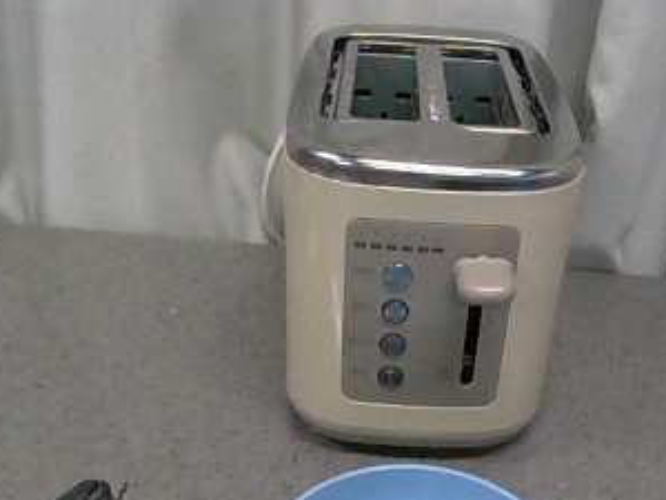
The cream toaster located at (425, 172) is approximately 14.5 centimetres in width.
